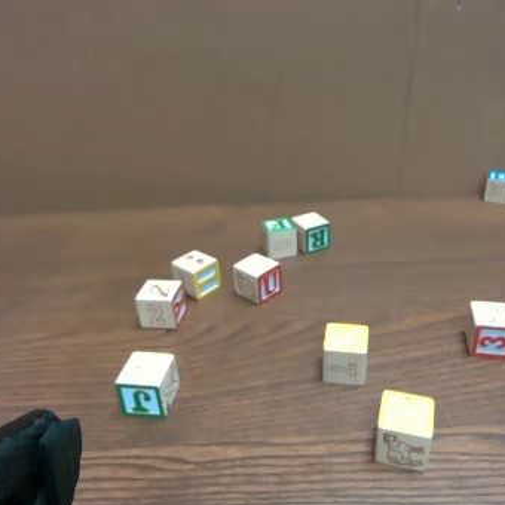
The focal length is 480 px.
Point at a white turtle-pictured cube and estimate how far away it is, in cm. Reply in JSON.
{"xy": [147, 379], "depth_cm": 30.4}
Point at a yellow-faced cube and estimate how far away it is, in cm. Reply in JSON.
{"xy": [406, 416], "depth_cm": 27.4}
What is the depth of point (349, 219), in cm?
57.3
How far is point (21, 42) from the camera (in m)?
0.546
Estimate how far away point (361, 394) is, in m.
0.331
